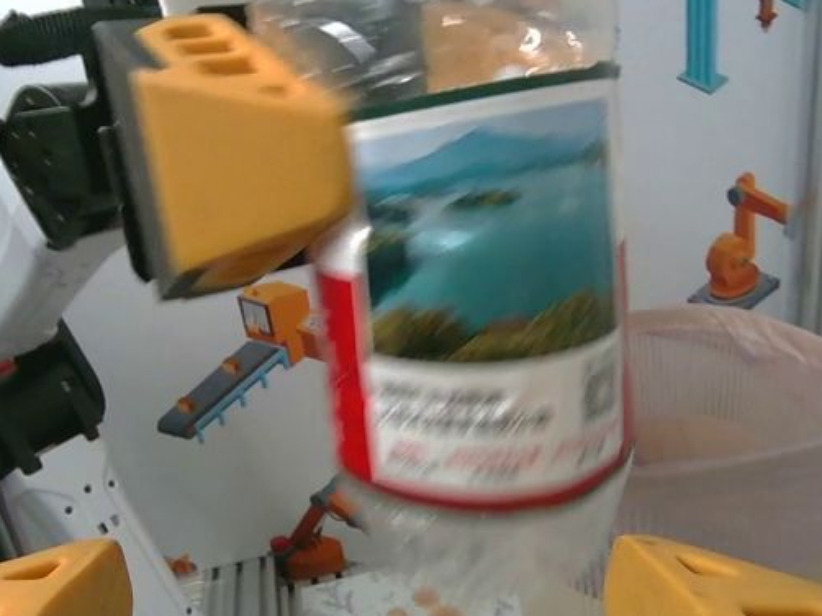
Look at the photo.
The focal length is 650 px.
The bottle near x=495, y=271 lies roughly 1.8 inches from the fingertips.
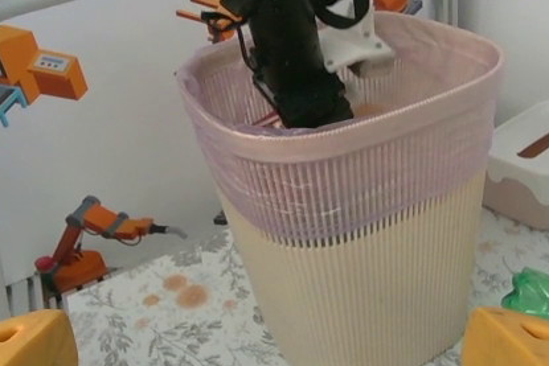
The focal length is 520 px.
The bin near x=371, y=226 lies roughly 11.9 inches from the fingertips.
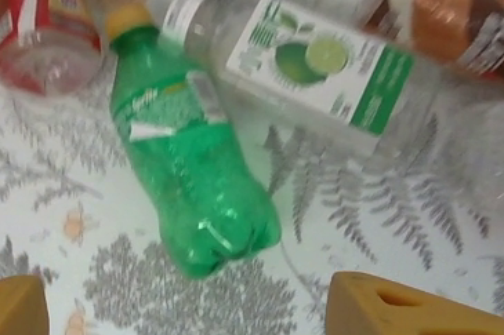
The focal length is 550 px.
The green bottle near x=189, y=160 lies roughly 7.3 inches from the fingertips.
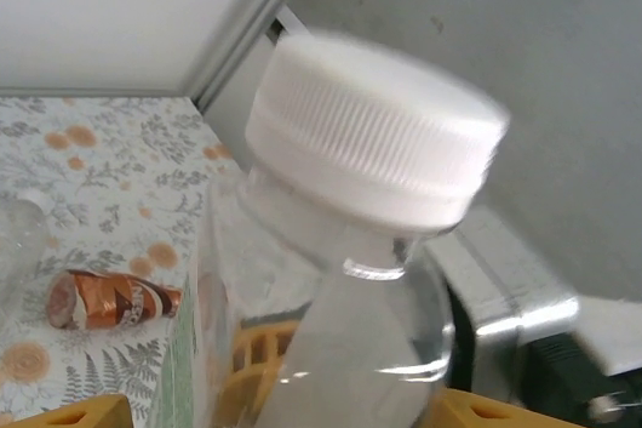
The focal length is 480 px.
The white-capped bottle near x=337, y=347 lies roughly 1.0 inches from the fingertips.
